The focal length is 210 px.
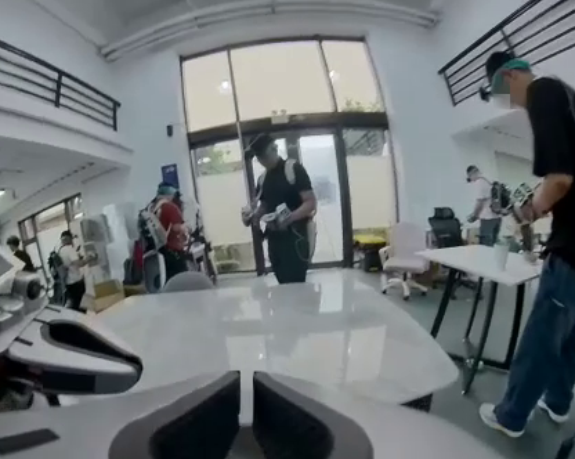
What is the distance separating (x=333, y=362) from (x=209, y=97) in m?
4.302

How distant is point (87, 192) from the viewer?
3.024 m

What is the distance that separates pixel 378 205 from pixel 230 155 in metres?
2.719

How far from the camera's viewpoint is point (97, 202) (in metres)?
3.058

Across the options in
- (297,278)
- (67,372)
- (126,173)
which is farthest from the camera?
(126,173)

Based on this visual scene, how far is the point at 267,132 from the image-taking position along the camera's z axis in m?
3.523

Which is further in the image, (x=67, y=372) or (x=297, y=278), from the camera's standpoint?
(x=297, y=278)

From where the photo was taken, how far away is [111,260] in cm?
277.3

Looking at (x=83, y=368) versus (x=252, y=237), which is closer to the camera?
(x=83, y=368)

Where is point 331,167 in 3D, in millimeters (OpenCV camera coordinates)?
(760, -1068, 3684)

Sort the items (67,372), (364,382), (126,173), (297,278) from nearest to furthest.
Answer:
(67,372), (364,382), (297,278), (126,173)

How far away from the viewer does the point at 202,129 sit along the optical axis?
340.7 centimetres

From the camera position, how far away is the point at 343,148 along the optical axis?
363.6 centimetres

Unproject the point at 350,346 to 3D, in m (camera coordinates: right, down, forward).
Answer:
(0.159, 0.269, 0.446)

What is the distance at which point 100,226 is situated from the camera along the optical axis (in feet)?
9.054

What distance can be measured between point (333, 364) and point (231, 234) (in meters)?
3.423

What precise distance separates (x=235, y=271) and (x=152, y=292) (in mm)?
1911

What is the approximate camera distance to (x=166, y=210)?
190.6 cm

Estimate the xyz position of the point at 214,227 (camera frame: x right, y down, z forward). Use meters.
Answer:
(-1.285, -0.063, 3.593)

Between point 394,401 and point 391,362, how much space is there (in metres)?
0.109

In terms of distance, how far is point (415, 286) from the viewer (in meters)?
2.530

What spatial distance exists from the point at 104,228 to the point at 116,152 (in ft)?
4.449

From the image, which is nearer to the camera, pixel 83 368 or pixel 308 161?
pixel 83 368
